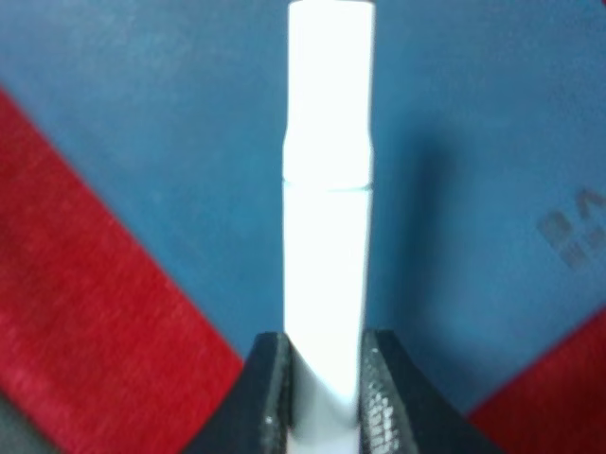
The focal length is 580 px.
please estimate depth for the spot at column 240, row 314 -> Approx. 7.3 inches
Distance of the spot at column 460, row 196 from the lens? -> Approx. 7.0 inches
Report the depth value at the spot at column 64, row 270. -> Approx. 7.9 inches
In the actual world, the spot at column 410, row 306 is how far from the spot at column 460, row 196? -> Approx. 1.5 inches
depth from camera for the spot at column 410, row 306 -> Approx. 7.1 inches
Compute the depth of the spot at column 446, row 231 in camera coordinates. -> Approx. 7.0 inches
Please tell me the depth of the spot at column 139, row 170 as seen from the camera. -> Approx. 7.2 inches
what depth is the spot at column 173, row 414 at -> Approx. 8.1 inches
